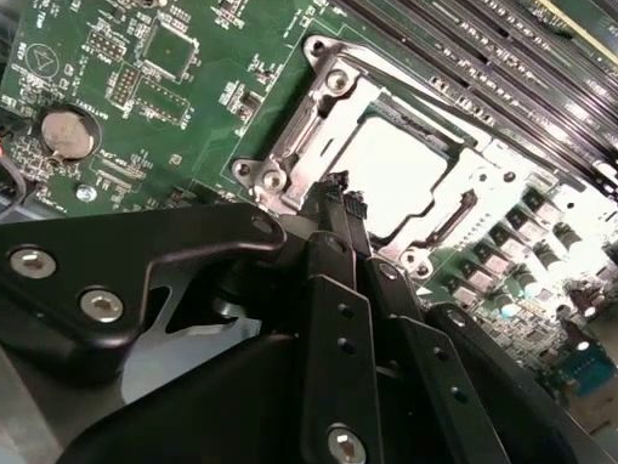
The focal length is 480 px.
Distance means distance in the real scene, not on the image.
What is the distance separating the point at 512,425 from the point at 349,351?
0.038 meters

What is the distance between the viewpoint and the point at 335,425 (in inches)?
2.60

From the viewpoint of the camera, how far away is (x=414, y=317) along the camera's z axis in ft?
0.363

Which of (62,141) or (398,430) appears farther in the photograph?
(62,141)

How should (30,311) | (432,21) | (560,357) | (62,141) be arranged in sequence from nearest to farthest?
(30,311)
(432,21)
(62,141)
(560,357)

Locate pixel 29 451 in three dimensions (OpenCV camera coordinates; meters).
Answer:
(-0.039, 0.031, 0.065)

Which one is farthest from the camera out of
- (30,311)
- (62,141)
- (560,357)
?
(560,357)

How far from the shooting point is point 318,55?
0.176m

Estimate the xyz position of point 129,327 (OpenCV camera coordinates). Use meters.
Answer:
(-0.027, 0.014, 0.071)

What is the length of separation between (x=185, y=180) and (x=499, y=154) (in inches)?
5.06

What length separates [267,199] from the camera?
0.204 meters

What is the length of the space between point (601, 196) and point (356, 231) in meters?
0.124

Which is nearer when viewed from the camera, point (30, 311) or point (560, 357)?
point (30, 311)

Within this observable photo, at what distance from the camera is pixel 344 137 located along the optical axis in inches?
7.25

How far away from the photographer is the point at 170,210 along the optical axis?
0.335ft

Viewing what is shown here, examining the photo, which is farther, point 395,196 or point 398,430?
point 395,196

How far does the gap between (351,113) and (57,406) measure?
0.142m

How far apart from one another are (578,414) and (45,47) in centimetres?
29.4

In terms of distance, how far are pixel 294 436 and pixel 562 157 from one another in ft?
0.572

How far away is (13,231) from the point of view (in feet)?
0.249

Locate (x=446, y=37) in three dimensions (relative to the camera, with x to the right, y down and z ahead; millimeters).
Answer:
(48, -68, 170)

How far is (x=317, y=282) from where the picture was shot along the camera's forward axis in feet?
0.326

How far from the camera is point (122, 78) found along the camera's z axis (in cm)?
18.0
